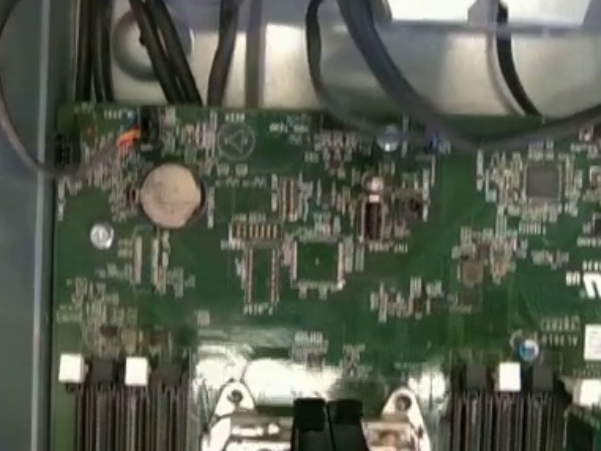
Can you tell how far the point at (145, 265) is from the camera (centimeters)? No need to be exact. 21 centimeters
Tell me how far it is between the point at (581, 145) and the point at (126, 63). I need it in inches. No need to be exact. 6 inches
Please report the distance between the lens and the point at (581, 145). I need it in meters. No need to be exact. 0.21 meters
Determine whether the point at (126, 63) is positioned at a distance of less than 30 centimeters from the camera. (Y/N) Y
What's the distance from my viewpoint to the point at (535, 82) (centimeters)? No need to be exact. 22 centimeters
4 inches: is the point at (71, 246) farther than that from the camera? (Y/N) Y
